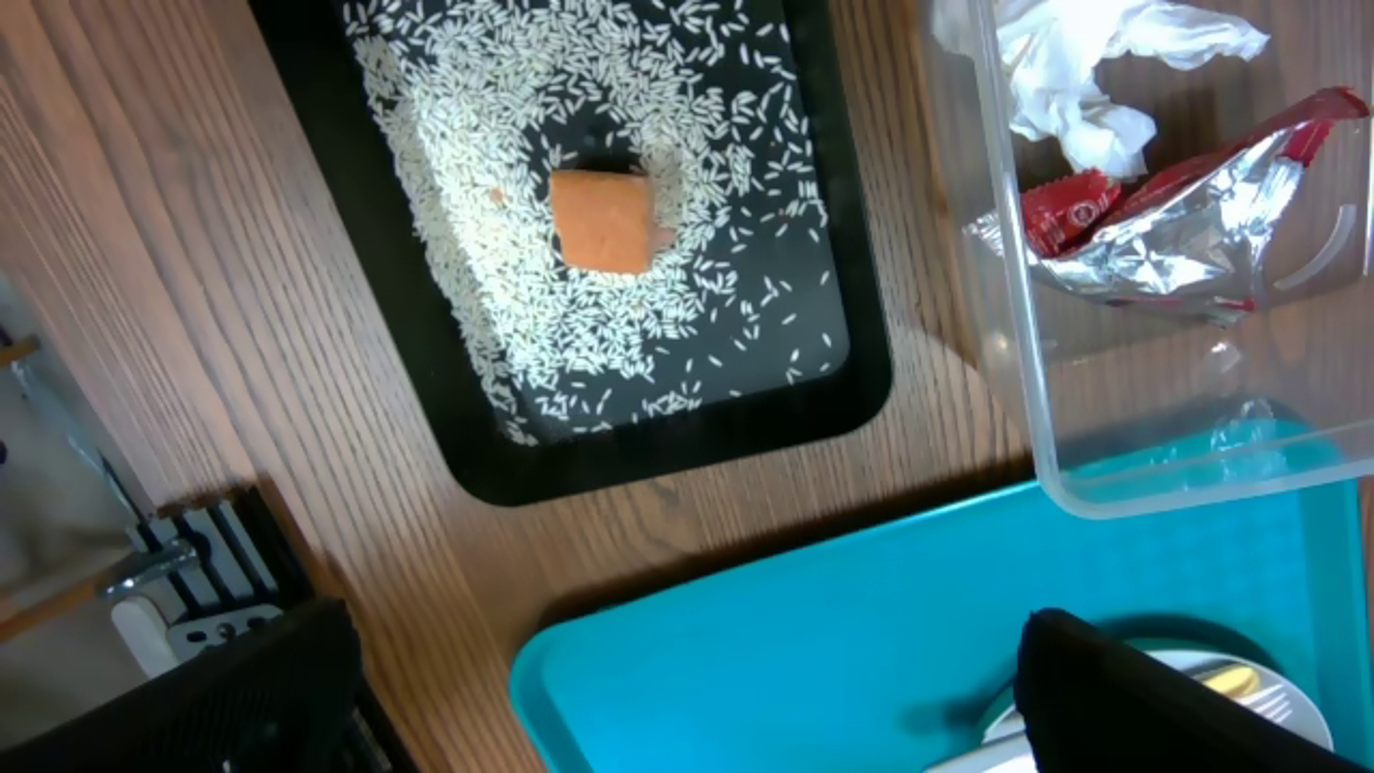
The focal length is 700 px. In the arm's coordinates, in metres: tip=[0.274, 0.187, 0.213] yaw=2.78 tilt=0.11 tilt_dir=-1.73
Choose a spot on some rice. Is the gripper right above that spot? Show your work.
Rice: pixel (642, 323)
Going straight down, the gripper lands at: (699, 294)
Gap right in the picture ≈ -0.024 m
Gap up in the picture ≈ -0.013 m
Picture right, in the arm's axes = (cos(yaw), sin(yaw)) = (cos(2.78), sin(2.78)) = (-0.935, 0.354)
Picture up, in the arm's axes = (-sin(yaw), cos(yaw)) = (-0.354, -0.935)
Move = gap right × picture right + gap up × picture up = -0.024 × (-0.935, 0.354) + (-0.013) × (-0.354, -0.935) = (0.027, 0.004) m
New position = tip + move = (0.274, 0.187) + (0.027, 0.004) = (0.301, 0.191) m
Distance to move = √(0.027² + 0.004²) = 0.027 m
Lined up (within 0.02 m)? 0.027 ≥ 0.02, so no
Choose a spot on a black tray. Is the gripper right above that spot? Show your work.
Black tray: pixel (836, 409)
Going straight down, the gripper lands at: (699, 294)
Gap right in the picture ≈ 0.059 m
Gap up in the picture ≈ -0.045 m
Picture right, in the arm's axes = (cos(yaw), sin(yaw)) = (cos(2.78), sin(2.78)) = (-0.935, 0.354)
Picture up, in the arm's axes = (-sin(yaw), cos(yaw)) = (-0.354, -0.935)
Move = gap right × picture right + gap up × picture up = 0.059 × (-0.935, 0.354) + (-0.045) × (-0.354, -0.935) = (-0.039, 0.063) m
New position = tip + move = (0.274, 0.187) + (-0.039, 0.063) = (0.235, 0.250) m
Distance to move = √((-0.039)² + 0.063²) = 0.074 m
Lined up (within 0.02 m)? 0.074 ≥ 0.02, so no
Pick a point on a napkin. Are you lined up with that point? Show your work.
Napkin: pixel (1055, 78)
Going straight down, the gripper lands at: (699, 294)
Gap right in the picture ≈ 0.114 m
Gap up in the picture ≈ 0.083 m
Picture right, in the arm's axes = (cos(yaw), sin(yaw)) = (cos(2.78), sin(2.78)) = (-0.935, 0.354)
Picture up, in the arm's axes = (-sin(yaw), cos(yaw)) = (-0.354, -0.935)
Move = gap right × picture right + gap up × picture up = 0.114 × (-0.935, 0.354) + 0.083 × (-0.354, -0.935) = (-0.136, -0.037) m
New position = tip + move = (0.274, 0.187) + (-0.136, -0.037) = (0.138, 0.150) m
Distance to move = √((-0.136)² + (-0.037)²) = 0.141 m
Lined up (within 0.02 m)? 0.141 ≥ 0.02, so no
